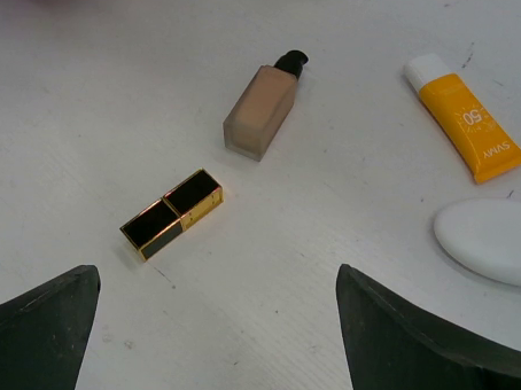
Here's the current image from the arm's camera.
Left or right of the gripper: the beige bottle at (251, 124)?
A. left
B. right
B
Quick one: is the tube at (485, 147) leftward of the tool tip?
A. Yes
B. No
B
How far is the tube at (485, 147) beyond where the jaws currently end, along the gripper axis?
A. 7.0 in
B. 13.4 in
A
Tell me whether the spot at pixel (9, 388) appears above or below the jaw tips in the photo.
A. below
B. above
A
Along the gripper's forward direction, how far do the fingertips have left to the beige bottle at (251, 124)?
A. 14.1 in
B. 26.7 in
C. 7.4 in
C
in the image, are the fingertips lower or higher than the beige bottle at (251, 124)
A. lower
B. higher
A
